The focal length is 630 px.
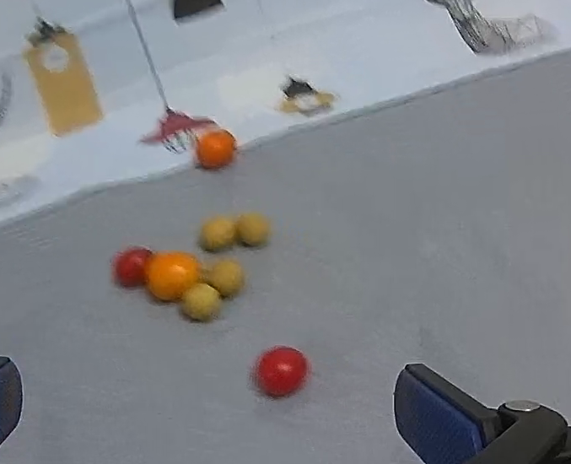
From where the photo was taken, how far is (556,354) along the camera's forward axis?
362mm

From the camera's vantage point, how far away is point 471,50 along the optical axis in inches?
26.31

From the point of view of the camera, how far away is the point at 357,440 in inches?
13.48

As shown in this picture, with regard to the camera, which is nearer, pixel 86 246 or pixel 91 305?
pixel 91 305

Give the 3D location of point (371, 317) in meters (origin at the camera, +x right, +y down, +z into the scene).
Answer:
(0.057, 0.056, 0.412)

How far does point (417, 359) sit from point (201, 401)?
0.445 ft

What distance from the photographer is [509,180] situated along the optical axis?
49.7 cm

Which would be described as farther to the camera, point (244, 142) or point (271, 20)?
point (271, 20)

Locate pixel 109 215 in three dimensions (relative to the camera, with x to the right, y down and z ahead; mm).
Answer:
(-155, -14, 541)

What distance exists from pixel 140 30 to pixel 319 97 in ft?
0.68

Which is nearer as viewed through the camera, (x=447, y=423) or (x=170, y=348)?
(x=447, y=423)

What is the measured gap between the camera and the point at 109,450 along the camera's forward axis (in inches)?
14.07

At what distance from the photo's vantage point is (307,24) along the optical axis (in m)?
0.68

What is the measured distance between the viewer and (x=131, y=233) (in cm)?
52.0

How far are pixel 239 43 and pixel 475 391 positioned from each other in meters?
0.47

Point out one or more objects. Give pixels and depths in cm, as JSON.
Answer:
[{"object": "lone orange fruit", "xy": [216, 150], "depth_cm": 56.0}, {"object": "lone red fruit", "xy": [281, 371], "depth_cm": 37.0}]

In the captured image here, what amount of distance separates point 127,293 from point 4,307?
4.23 inches

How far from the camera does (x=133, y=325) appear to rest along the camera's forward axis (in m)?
0.44
